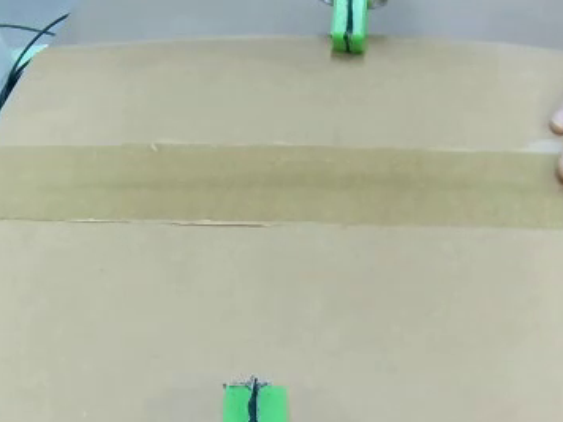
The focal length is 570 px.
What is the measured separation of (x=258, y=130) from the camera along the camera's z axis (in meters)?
0.253

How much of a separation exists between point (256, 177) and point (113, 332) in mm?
86

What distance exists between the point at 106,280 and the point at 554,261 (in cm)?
16.5

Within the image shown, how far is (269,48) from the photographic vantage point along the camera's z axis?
302mm

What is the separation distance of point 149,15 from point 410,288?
0.455 m

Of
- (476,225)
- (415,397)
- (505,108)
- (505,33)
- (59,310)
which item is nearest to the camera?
(415,397)

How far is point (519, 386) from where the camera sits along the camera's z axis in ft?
0.531

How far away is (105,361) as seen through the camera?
0.176 meters

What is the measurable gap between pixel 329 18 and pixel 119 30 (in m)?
0.202

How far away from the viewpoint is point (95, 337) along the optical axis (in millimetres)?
182

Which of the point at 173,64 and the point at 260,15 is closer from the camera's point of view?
the point at 173,64

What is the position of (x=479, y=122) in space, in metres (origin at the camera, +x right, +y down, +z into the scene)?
(0.092, -0.042, 0.255)

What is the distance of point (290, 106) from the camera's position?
0.866 ft

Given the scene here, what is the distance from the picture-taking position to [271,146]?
245 millimetres

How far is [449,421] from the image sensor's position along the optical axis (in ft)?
0.504

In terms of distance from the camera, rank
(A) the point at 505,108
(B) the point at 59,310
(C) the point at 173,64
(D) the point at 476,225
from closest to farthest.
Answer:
(B) the point at 59,310, (D) the point at 476,225, (A) the point at 505,108, (C) the point at 173,64

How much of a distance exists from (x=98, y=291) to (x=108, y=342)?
2.2 cm

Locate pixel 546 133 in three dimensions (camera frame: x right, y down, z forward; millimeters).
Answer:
(124, -38, 250)

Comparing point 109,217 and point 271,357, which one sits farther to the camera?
point 109,217

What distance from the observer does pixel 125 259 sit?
0.668ft

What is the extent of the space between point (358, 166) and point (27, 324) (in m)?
0.142

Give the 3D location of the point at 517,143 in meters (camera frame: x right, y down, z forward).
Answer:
(0.107, -0.032, 0.245)
